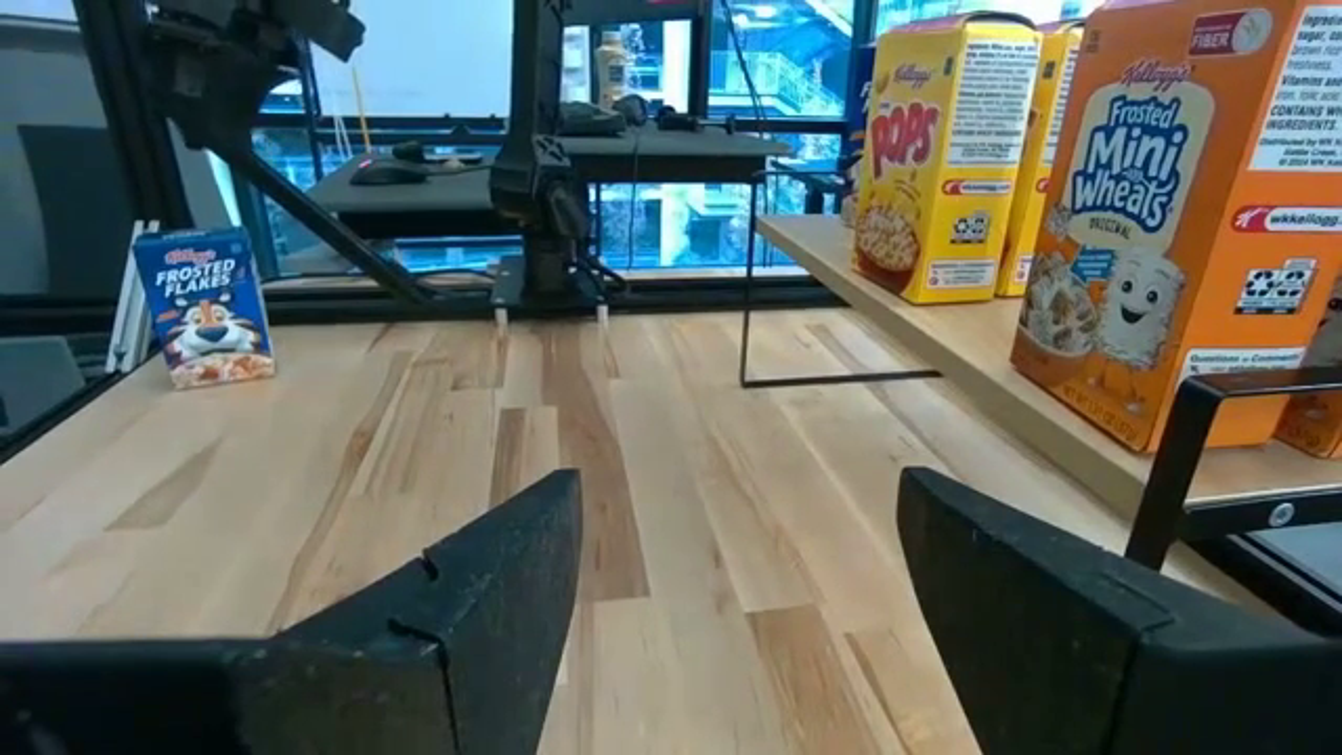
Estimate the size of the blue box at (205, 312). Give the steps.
Actual size ≈ 12.4 cm
Edge pixels: (188, 231), (221, 382)
Size in the image = √((221 − 188)² + (382 − 231)²) = 155 px
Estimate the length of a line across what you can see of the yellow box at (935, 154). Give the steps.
Actual size ≈ 7.4 cm
Edge pixels: (869, 144), (1018, 167)
Size in the image = √((1018 − 869)² + (167 − 144)²) = 151 px
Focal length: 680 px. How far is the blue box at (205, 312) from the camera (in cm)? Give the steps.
Depth = focal length × actual size ÷ size in the image = 680 × 12.4 ÷ 155 = 54.4 cm
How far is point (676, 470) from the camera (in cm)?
46.4
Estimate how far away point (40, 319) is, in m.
0.664
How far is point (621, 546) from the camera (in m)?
0.388
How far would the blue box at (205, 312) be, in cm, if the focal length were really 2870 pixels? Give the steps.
Depth = focal length × actual size ÷ size in the image = 2870 × 12.4 ÷ 155 = 229.6 cm
